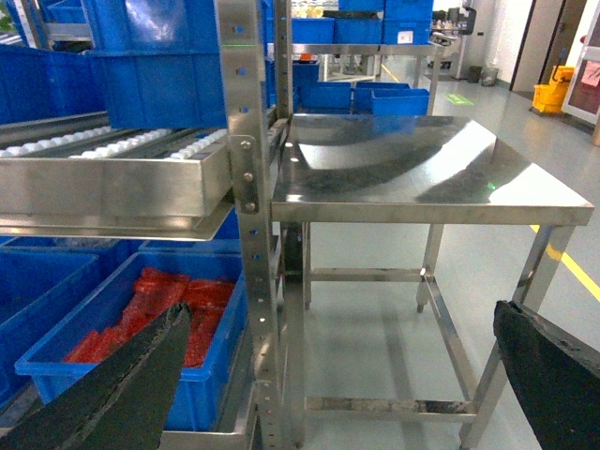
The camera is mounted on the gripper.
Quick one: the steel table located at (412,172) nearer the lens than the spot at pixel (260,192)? no
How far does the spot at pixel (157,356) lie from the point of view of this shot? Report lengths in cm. 8.0 centimetres
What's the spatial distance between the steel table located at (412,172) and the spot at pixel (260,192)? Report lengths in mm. 342 millimetres
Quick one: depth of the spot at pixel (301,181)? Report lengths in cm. 71.3 centimetres
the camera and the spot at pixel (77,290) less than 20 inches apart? no
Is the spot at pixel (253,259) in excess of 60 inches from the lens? no
